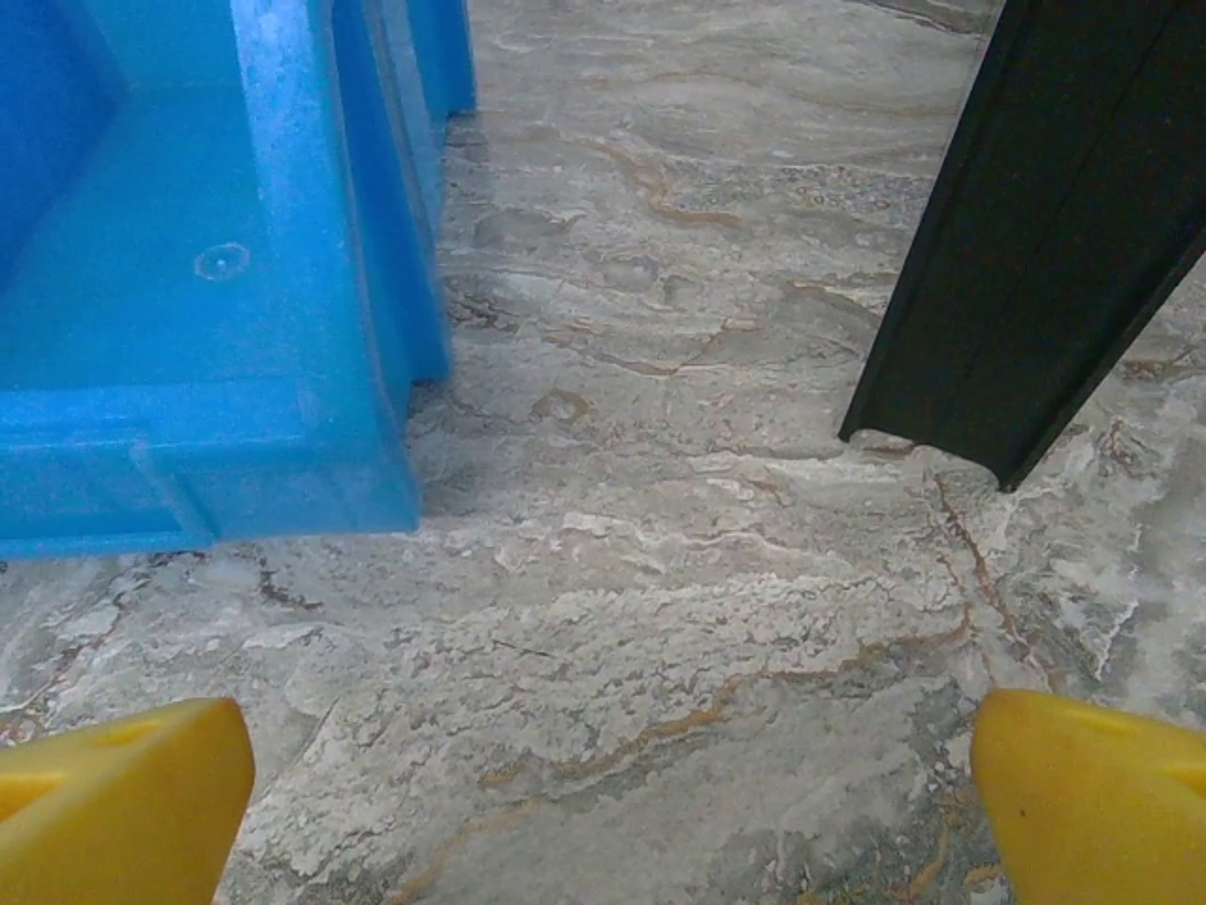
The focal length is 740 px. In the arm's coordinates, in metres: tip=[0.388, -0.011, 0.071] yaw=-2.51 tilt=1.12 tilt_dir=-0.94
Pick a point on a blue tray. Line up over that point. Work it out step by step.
Blue tray: pixel (340, 283)
Spot straight below the gripper: (617, 828)
Offset right in the picture: about -0.040 m
Offset up in the picture: about 0.060 m
Picture right, in the arm's axes = (cos(yaw), sin(yaw)) = (cos(-2.51), sin(-2.51)) = (-0.807, -0.590)
Picture up, in the arm's axes = (-sin(yaw), cos(yaw)) = (0.590, -0.807)
Move = offset right * picture right + offset up * picture up = -0.040 * (-0.807, -0.590) + 0.060 * (0.590, -0.807) = (0.068, -0.025) m
Target = tip + move = (0.388, -0.011) + (0.068, -0.025) = (0.456, -0.036) m
Distance to move = sqrt(0.068^2 + (-0.025)^2) = 0.072 m
Already lined up (within 0.02 m)? 0.072 >= 0.02, so no
